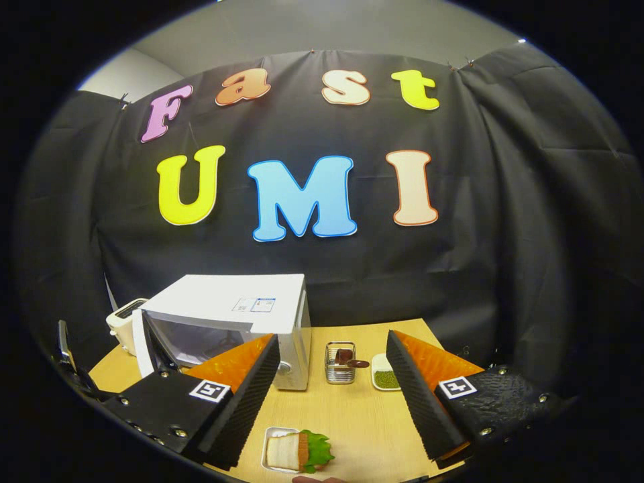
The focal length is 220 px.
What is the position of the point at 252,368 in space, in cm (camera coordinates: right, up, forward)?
(-3.9, -7.7, 9.3)

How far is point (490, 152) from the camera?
59.7 centimetres

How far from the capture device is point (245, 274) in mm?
706

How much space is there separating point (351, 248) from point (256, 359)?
24.05 inches

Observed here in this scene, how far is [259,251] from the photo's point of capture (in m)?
0.698

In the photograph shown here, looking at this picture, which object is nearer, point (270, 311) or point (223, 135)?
point (270, 311)

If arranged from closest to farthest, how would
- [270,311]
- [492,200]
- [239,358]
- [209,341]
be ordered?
[239,358], [270,311], [209,341], [492,200]

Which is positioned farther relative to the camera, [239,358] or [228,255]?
[228,255]

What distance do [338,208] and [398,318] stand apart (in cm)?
50.2

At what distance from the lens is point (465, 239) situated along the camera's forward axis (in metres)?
0.666

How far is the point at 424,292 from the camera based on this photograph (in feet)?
2.300

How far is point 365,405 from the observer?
0.338m

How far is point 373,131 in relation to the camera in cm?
65.5

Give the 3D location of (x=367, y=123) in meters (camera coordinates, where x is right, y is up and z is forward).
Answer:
(0.157, 0.479, 0.652)

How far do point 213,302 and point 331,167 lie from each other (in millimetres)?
571

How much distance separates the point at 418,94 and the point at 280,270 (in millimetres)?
975

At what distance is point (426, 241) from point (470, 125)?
1.996ft

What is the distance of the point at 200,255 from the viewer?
2.242ft

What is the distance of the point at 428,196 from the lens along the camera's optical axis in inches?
26.51

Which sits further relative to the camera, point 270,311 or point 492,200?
point 492,200

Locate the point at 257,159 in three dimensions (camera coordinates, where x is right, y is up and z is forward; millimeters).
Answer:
(-220, 312, 658)

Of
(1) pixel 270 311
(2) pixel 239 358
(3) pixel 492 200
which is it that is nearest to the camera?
(2) pixel 239 358

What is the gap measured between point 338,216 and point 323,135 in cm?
32.4
